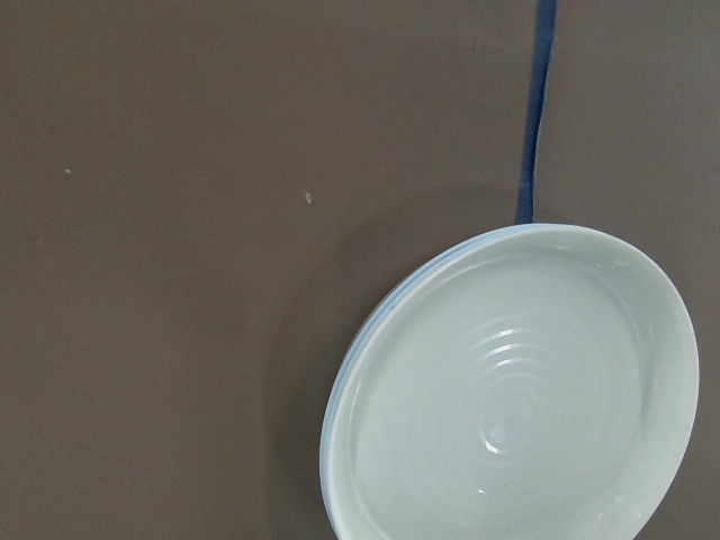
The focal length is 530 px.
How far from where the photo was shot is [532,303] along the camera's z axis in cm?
24.2

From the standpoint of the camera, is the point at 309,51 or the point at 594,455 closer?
the point at 309,51

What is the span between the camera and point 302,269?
0.212 m

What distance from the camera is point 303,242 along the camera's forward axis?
0.210m

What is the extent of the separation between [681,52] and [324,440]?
9.47 inches

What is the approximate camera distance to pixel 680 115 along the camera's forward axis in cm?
25.6

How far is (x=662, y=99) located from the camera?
25.0 cm

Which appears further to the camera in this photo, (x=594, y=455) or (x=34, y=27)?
(x=594, y=455)

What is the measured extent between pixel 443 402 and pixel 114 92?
17.9 centimetres

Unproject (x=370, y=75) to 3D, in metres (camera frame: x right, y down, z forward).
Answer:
(0.004, -0.079, 0.205)

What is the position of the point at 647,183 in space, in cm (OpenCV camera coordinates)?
(14.0, -4.7, 25.8)

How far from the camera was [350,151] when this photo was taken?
20.9 cm

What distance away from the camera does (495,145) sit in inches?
8.97

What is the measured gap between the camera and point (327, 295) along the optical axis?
0.218 metres

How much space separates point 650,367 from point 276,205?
0.669 ft

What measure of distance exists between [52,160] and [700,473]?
36.8 cm

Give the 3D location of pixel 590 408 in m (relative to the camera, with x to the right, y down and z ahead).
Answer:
(0.116, 0.065, 0.266)

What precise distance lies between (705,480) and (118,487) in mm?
323

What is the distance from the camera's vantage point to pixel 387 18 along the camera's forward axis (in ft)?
0.664

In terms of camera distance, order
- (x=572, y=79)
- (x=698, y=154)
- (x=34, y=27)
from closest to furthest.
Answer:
(x=34, y=27), (x=572, y=79), (x=698, y=154)

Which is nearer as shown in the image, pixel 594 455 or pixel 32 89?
pixel 32 89

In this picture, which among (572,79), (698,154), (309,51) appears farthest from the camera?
(698,154)
